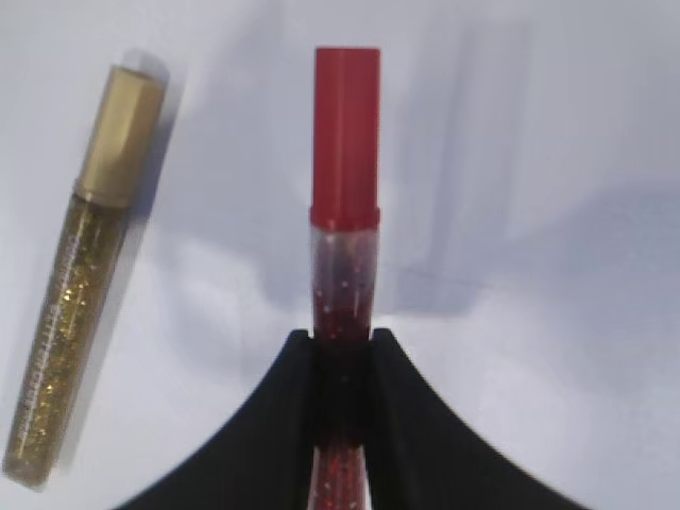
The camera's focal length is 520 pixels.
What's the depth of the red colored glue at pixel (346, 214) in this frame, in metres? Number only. 0.092
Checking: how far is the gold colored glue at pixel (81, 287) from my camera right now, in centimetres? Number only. 14.0
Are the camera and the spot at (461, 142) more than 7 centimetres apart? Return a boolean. True
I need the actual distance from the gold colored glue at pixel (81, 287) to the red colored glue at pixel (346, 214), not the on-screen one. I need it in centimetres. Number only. 8.7
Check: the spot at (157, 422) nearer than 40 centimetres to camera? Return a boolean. True
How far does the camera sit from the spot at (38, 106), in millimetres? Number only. 140
